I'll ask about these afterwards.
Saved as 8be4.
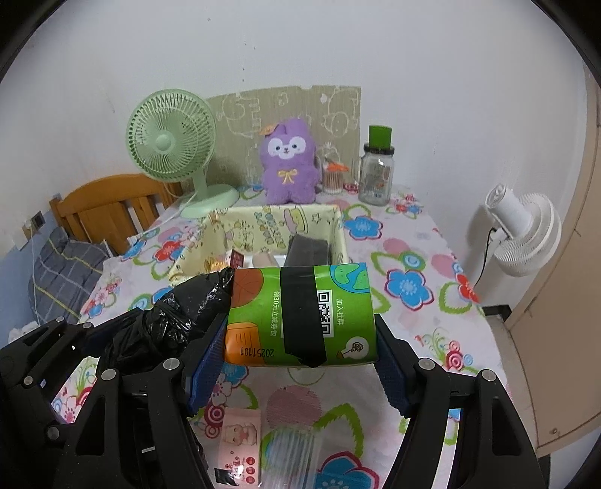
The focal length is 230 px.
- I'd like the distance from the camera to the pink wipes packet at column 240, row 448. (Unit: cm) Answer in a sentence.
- The camera sees the pink wipes packet at column 240, row 448 at a depth of 16.2 centimetres.
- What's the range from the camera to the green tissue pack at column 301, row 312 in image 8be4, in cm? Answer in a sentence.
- The distance from the camera to the green tissue pack at column 301, row 312 in image 8be4 is 10.5 centimetres.
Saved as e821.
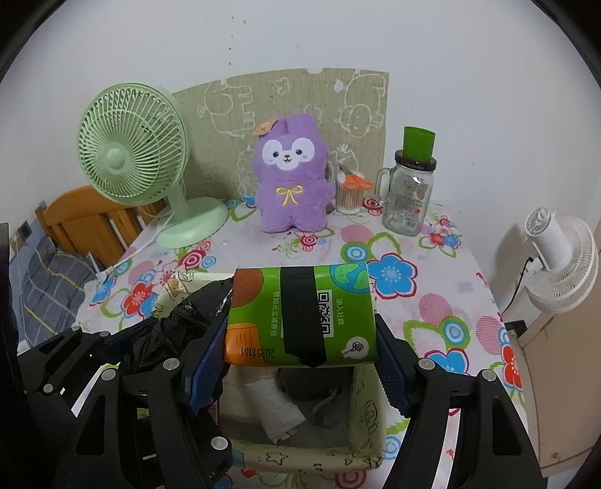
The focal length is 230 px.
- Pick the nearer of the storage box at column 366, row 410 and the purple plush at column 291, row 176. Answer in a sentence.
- For the storage box at column 366, row 410 versus the purple plush at column 291, row 176, closer to the camera is the storage box.
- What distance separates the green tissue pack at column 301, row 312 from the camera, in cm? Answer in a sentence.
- The green tissue pack at column 301, row 312 appears at a camera distance of 10.5 centimetres.
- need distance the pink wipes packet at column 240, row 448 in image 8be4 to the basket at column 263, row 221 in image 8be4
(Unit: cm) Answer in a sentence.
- From the pink wipes packet at column 240, row 448 in image 8be4 to the basket at column 263, row 221 in image 8be4 it is 29.7 centimetres.
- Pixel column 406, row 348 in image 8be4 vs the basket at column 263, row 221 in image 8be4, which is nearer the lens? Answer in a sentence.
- Depth-wise, of pixel column 406, row 348 in image 8be4 and the basket at column 263, row 221 in image 8be4, the nearer is pixel column 406, row 348 in image 8be4.
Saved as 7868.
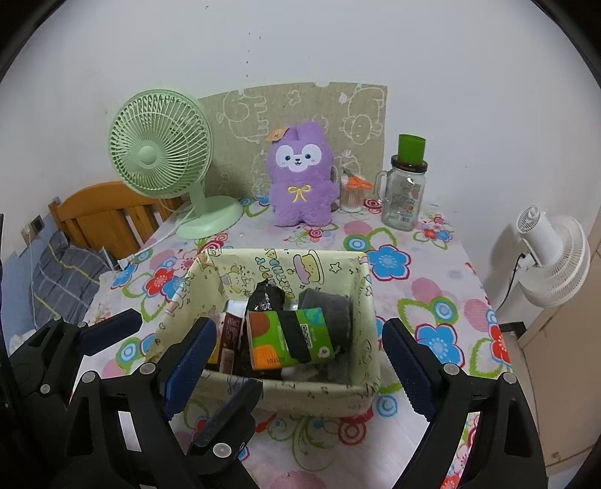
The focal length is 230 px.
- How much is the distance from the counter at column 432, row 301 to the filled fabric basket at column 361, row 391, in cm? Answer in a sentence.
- The Euclidean distance from the counter at column 432, row 301 to the filled fabric basket at column 361, row 391 measures 22.7 centimetres.
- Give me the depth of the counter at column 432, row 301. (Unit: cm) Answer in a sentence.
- From the viewpoint of this photo, the counter at column 432, row 301 is 29.9 centimetres away.
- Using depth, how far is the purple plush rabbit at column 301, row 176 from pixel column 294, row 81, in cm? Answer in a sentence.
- Pixel column 294, row 81 lies at a distance from the purple plush rabbit at column 301, row 176 of about 22.6 centimetres.
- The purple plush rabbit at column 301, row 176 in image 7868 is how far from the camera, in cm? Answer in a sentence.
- The camera depth at the purple plush rabbit at column 301, row 176 in image 7868 is 42.1 centimetres.
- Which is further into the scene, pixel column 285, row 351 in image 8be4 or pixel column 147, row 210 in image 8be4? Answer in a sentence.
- When pixel column 285, row 351 in image 8be4 and pixel column 147, row 210 in image 8be4 are compared by camera distance, the farther is pixel column 147, row 210 in image 8be4.
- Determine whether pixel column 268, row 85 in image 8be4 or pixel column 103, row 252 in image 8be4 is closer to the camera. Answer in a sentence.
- Of pixel column 268, row 85 in image 8be4 and pixel column 103, row 252 in image 8be4, the one in front from the camera's view is pixel column 268, row 85 in image 8be4.
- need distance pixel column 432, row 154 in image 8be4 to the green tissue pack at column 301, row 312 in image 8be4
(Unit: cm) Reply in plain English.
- Straight-line distance, pixel column 432, row 154 in image 8be4 to the green tissue pack at column 301, row 312 in image 8be4: 66.7 centimetres.
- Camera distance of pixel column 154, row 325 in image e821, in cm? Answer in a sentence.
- The photo places pixel column 154, row 325 in image e821 at a depth of 13.4 centimetres.
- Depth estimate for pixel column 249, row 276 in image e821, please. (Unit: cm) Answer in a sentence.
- Relative to the camera, pixel column 249, row 276 in image e821 sits at a depth of 11.9 centimetres.
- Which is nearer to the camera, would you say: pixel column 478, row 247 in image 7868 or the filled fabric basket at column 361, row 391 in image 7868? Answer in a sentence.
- Looking at pixel column 478, row 247 in image 7868 and the filled fabric basket at column 361, row 391 in image 7868, what sits nearer the lens is the filled fabric basket at column 361, row 391 in image 7868.
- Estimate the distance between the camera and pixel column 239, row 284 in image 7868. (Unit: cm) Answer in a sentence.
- Pixel column 239, row 284 in image 7868 appears at a camera distance of 29.2 centimetres.
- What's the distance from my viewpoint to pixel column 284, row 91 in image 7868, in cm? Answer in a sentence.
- In camera coordinates, pixel column 284, row 91 in image 7868 has a depth of 40.9 centimetres.
